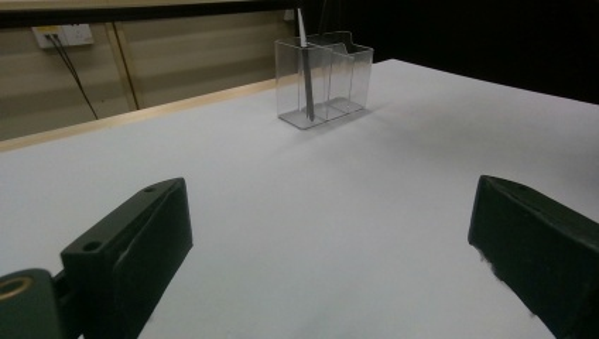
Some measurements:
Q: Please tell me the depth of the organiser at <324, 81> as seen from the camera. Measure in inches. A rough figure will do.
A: Close to 15 inches.
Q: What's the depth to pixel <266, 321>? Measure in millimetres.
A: Estimated at 180 millimetres.
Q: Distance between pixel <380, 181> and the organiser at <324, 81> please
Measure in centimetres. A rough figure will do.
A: About 15 centimetres apart.
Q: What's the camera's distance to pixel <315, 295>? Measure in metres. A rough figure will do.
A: About 0.19 metres from the camera.
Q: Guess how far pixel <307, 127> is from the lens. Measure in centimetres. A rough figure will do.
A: That's 39 centimetres.
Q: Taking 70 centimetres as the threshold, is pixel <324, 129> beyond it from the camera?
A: no
